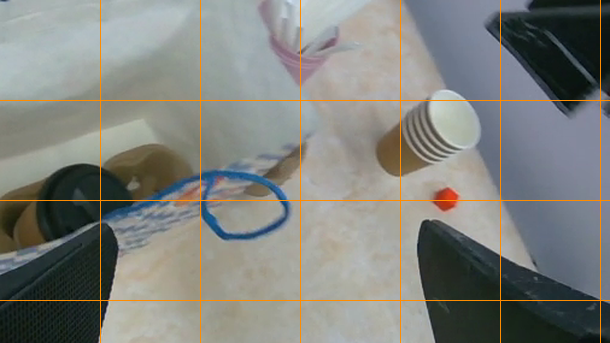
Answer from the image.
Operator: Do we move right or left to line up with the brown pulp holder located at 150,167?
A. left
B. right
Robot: A.
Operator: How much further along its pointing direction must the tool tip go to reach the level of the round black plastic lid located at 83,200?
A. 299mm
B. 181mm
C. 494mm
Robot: B.
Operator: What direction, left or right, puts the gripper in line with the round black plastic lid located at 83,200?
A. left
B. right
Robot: A.
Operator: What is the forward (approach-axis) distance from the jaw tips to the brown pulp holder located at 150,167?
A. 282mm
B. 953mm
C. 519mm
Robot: A.
